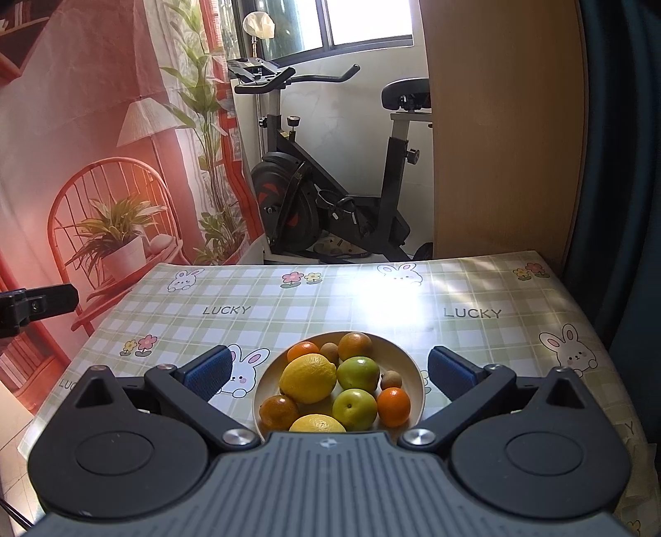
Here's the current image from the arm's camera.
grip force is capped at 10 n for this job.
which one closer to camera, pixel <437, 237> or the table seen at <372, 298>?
table seen at <372, 298>

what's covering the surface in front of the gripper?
it's a checked tablecloth with cartoon bunnies, flowers and the word lucky on it.

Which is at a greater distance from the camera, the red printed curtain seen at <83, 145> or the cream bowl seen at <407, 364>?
red printed curtain

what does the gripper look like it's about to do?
pick fruit from a bowl

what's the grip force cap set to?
10 n

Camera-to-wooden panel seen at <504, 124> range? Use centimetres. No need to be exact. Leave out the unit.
45

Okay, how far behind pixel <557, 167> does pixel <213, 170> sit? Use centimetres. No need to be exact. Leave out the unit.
64

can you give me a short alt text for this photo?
a dark two-fingered gripper reaches toward a bowl of mixed fruit, with an exercise bike in the background.

